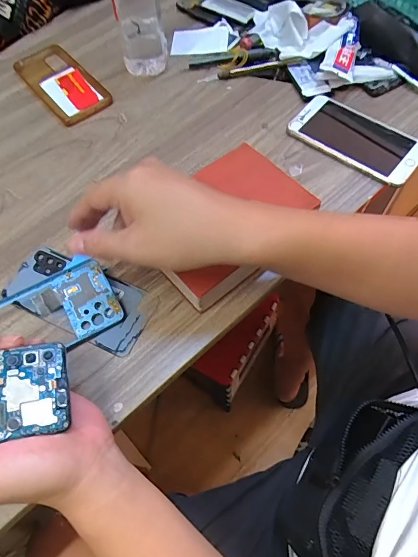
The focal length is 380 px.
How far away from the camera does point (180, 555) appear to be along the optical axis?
267 millimetres

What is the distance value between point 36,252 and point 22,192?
0.322 ft

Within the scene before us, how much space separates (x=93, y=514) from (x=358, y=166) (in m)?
0.431

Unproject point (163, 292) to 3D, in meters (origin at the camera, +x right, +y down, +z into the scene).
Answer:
(-0.047, 0.015, 0.384)

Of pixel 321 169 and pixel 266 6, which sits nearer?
pixel 321 169

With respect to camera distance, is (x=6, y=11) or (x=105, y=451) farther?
(x=6, y=11)

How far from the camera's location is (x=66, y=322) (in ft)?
1.216

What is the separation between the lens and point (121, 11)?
543mm

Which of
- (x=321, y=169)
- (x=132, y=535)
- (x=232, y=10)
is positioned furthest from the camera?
(x=232, y=10)

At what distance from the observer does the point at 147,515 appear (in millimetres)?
272

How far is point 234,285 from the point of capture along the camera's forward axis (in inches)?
15.06

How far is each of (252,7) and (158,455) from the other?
3.174 ft

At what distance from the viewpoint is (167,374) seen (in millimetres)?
342

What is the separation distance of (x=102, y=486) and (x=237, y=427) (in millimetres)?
798

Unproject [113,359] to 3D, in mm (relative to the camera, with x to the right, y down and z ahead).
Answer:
(-91, 78, 351)

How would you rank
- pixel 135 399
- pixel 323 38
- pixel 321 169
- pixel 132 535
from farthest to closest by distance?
pixel 323 38 → pixel 321 169 → pixel 135 399 → pixel 132 535

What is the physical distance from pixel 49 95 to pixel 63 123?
0.210 feet

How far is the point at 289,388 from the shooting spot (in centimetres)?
96.3

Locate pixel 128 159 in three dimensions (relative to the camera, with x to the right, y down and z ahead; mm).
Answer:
(-100, -145, 479)

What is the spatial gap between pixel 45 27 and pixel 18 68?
0.376 ft

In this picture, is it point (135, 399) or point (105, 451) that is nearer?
point (105, 451)

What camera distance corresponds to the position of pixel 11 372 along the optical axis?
277mm

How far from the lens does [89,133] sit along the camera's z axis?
501 mm
